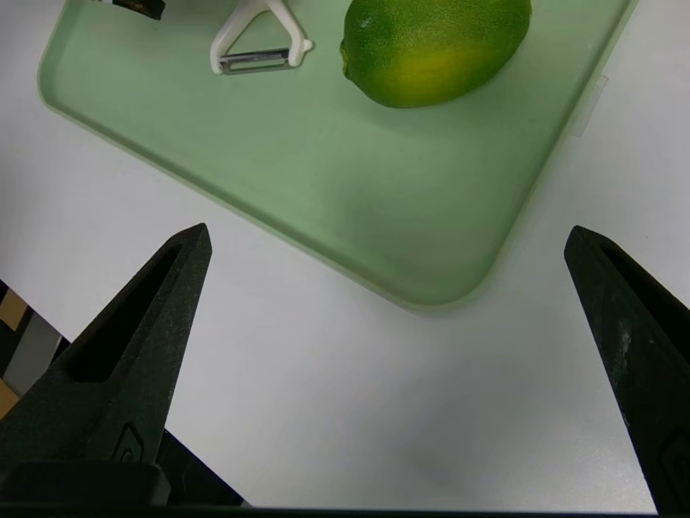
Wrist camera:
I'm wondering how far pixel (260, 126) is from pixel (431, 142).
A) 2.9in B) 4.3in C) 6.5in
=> B) 4.3in
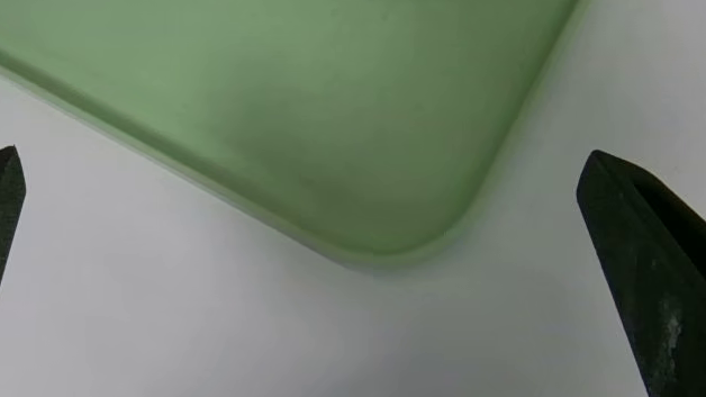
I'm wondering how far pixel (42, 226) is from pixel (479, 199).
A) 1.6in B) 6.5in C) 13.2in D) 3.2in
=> B) 6.5in
